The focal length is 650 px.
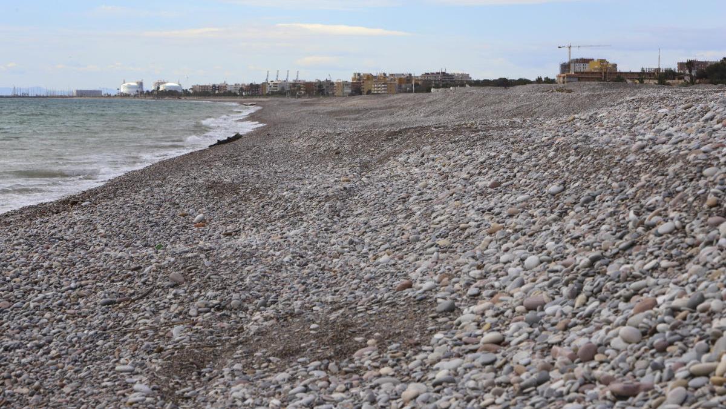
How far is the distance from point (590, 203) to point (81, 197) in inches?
473

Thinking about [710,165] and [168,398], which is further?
[710,165]

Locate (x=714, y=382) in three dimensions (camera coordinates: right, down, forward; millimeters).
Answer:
(2128, 1076, 3930)

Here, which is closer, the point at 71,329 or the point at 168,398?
the point at 168,398

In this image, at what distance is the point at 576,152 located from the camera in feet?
31.0

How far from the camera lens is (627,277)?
5730mm

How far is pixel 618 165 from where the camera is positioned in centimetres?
840

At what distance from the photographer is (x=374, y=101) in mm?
68562

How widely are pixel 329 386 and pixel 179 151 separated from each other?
80.3 ft

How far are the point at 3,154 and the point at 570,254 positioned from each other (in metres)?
28.6

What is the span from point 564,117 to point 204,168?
10.2 metres

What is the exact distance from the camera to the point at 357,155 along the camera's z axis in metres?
17.4

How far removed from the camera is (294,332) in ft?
21.6

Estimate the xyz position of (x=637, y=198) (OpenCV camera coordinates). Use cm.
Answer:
(303, -7, 717)

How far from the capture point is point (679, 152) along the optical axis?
7852 mm

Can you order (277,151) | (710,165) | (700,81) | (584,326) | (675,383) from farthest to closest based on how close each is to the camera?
(700,81) > (277,151) > (710,165) > (584,326) > (675,383)

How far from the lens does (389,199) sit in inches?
429

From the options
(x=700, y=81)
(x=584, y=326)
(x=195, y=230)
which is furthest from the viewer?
(x=700, y=81)

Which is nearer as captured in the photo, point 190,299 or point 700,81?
point 190,299

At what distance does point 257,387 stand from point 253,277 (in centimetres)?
273

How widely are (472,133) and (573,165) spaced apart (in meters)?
5.41

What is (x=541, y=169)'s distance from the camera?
9.51 metres

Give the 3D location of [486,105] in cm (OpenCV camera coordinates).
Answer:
(662, -531, 3475)
